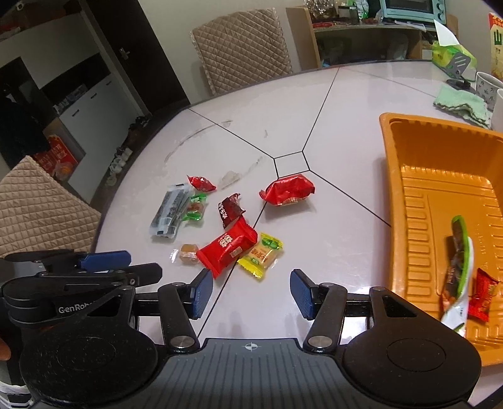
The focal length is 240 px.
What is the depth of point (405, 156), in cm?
25.1
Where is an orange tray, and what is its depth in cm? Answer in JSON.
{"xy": [444, 166], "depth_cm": 23.2}
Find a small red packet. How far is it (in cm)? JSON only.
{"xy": [201, 183], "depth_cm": 33.0}
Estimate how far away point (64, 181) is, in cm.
158.5
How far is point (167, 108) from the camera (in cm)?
274.7
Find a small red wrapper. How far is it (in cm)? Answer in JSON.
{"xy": [241, 238], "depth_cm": 24.7}
